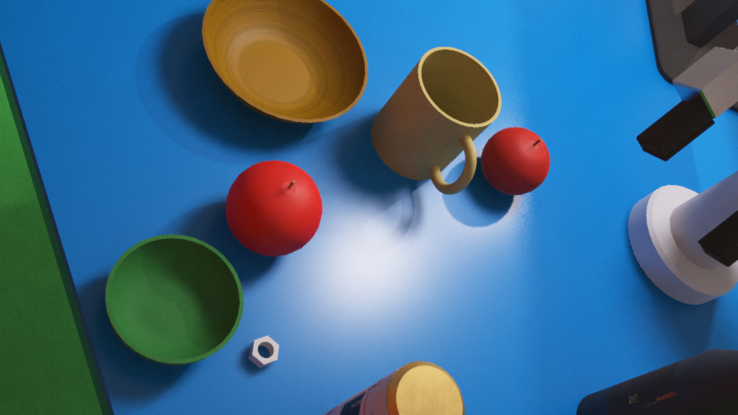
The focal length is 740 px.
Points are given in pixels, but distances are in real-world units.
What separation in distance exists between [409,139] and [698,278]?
339 millimetres

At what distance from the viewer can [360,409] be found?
0.465 m

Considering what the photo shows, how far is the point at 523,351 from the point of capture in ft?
2.151

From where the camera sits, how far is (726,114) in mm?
971

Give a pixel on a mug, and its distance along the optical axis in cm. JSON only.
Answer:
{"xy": [429, 131], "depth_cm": 63.0}

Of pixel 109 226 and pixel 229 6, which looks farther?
pixel 229 6

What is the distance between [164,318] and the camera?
52.8 centimetres

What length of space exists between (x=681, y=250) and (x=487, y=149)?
233mm

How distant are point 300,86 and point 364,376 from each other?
27.0 cm

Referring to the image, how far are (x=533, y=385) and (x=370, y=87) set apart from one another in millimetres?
316

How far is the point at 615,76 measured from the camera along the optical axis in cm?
90.3

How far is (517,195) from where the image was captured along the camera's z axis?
74.0 centimetres

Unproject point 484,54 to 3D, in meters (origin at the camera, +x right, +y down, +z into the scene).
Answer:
(0.128, -0.169, 0.816)

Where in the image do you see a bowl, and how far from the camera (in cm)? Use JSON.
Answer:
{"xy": [174, 300], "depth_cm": 53.7}

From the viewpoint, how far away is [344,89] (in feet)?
2.219

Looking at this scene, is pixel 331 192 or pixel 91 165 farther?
pixel 331 192

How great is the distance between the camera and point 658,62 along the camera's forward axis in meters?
0.947

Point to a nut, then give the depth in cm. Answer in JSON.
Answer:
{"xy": [271, 347], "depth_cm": 55.0}

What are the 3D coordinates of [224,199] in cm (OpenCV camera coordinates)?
(-11.7, -0.6, 59.7)

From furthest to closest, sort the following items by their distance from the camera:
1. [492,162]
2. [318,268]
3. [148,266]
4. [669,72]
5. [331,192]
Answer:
[669,72] → [492,162] → [331,192] → [318,268] → [148,266]
